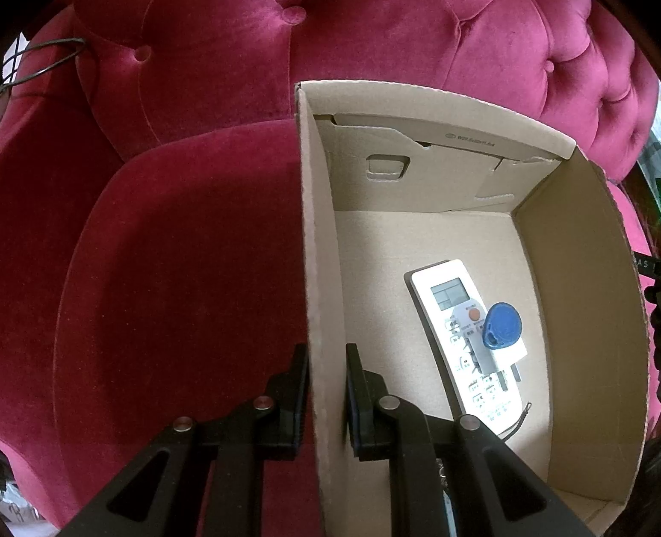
Could you estimate how far the surface at (526, 372) is from the camera?
A: 165 mm B: 360 mm
=> A
How far is the surface at (364, 301) from where the picture was taken?
A: 89 mm B: 792 mm C: 383 mm D: 185 mm
=> D
Please determine whether the surface at (374, 477) is closer to the camera than the surface at (250, 230).
A: No B: Yes
=> B
distance the surface at (425, 199) and the surface at (374, 477)
A: 147 mm B: 212 mm C: 308 mm D: 447 mm
=> B
So is the surface at (511, 246) further from the camera than 98 mm, would you say?
A: No B: Yes
=> B
